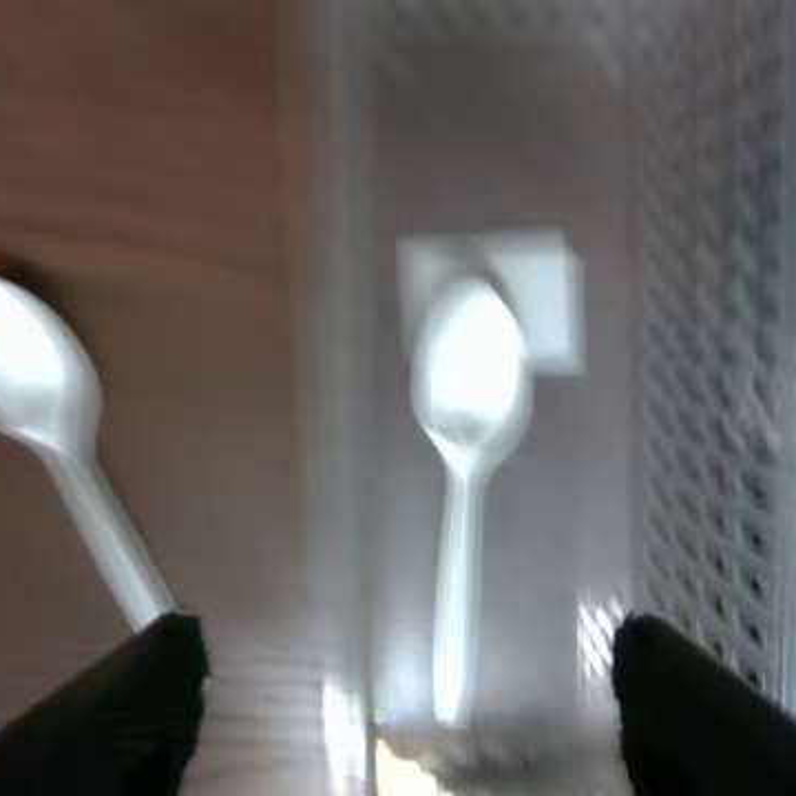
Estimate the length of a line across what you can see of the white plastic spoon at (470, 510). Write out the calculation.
Physical size ~ 16.1 cm
Edges: (470, 279), (470, 690)
Size in the image = 690 - 279 = 411 px
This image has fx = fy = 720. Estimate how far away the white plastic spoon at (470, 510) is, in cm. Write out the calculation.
Distance = focal length * physical size / size in the image = 720 * 16.1 / 411 = 28.2 cm
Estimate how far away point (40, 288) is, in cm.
26.3
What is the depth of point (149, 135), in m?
0.260
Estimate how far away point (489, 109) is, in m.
0.265
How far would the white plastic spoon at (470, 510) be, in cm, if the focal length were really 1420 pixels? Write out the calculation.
Distance = focal length * physical size / size in the image = 1420 * 16.1 / 411 = 55.6 cm
